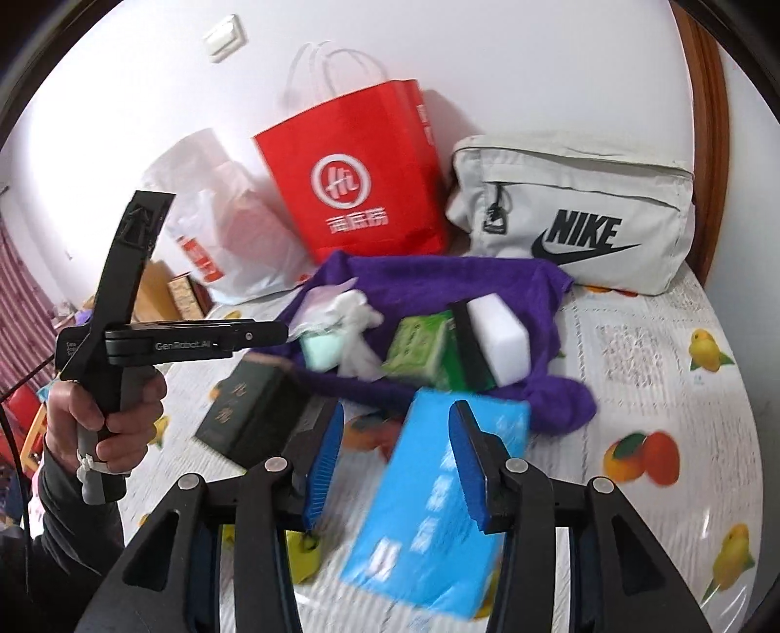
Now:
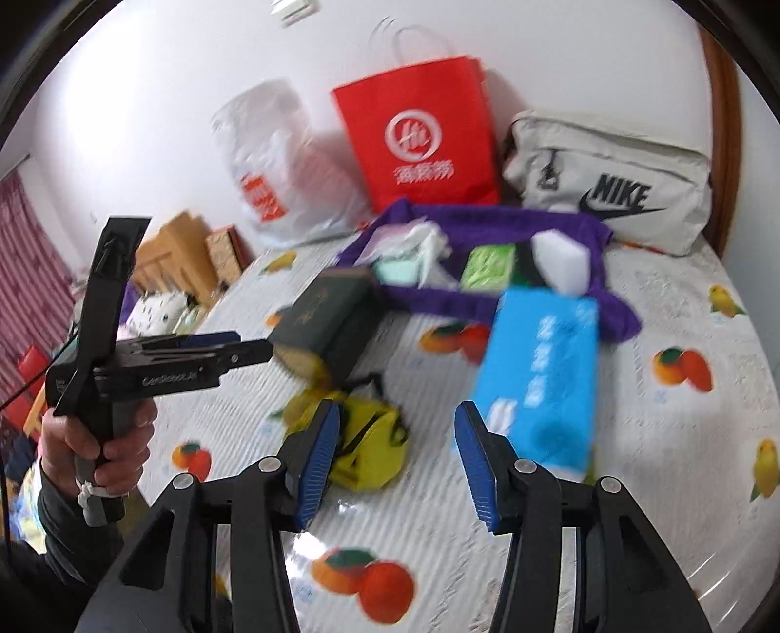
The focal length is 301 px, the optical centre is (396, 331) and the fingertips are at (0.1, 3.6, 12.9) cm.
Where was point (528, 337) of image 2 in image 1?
[429, 464]
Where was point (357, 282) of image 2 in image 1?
[273, 371]
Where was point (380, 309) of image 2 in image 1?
[303, 394]
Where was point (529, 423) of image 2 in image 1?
[412, 569]
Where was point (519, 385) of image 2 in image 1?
[412, 522]
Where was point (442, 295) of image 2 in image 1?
[361, 385]
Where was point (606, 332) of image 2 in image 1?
[546, 427]
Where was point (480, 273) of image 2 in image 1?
[403, 356]
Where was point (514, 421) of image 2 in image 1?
[395, 564]
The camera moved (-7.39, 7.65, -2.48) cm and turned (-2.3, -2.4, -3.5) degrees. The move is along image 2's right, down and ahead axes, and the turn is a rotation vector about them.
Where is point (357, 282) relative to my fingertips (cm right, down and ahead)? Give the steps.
Same point in image 1: (273, 371)
Lens distortion: too large to triangulate
Depth ≈ 31.0 cm
Right of the camera = (x - centre x) * depth / focal length = (357 - 396) * 31.0 / 301 = -4.0 cm
Down from the camera = (y - centre y) * depth / focal length = (282 - 331) * 31.0 / 301 = -5.0 cm
From the fingertips = (right, down, depth) - fingertips = (-4.0, -5.0, 31.0) - (0.1, 3.6, 12.9) = (-4.1, -8.6, 18.1) cm
Between the fingers? no
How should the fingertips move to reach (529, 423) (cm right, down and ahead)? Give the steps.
Same point in image 1: (412, 569)
Lens distortion: too large to triangulate
Depth ≈ 16.5 cm
Right of the camera ≈ 8.1 cm
Down from the camera ≈ 5.6 cm
From the fingertips = (right, down, depth) - fingertips = (8.1, 5.6, 16.5) - (0.1, 3.6, 12.9) = (8.0, 2.0, 3.6) cm
Between the fingers? no
